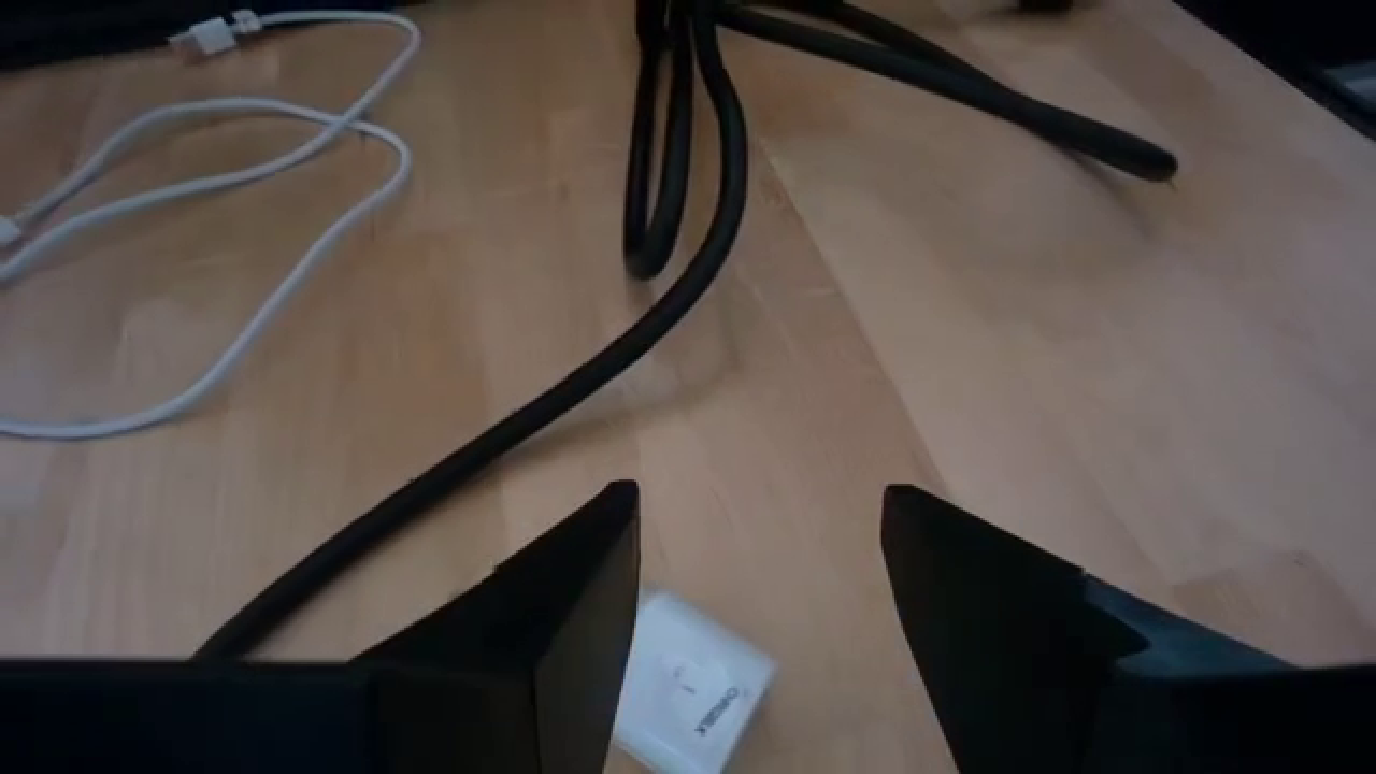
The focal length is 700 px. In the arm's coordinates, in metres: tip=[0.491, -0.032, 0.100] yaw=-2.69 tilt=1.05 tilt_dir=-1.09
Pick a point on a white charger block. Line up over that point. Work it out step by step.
White charger block: pixel (693, 686)
Spot straight below the gripper: (752, 648)
Error right in the picture ~ -0.013 m
Error up in the picture ~ -0.008 m
Picture right, in the arm's axes = (cos(yaw), sin(yaw)) = (cos(-2.69), sin(-2.69)) = (-0.900, -0.436)
Picture up, in the arm's axes = (-sin(yaw), cos(yaw)) = (0.436, -0.900)
Move = error right * picture right + error up * picture up = -0.013 * (-0.900, -0.436) + (-0.008) * (0.436, -0.900) = (0.008, 0.013) m
Target = tip + move = (0.491, -0.032) + (0.008, 0.013) = (0.499, -0.019) m
Distance to move = sqrt(0.008**2 + 0.013**2) = 0.015 m
Lined up before the move (within 0.02 m)? 0.015 < 0.02, so yes
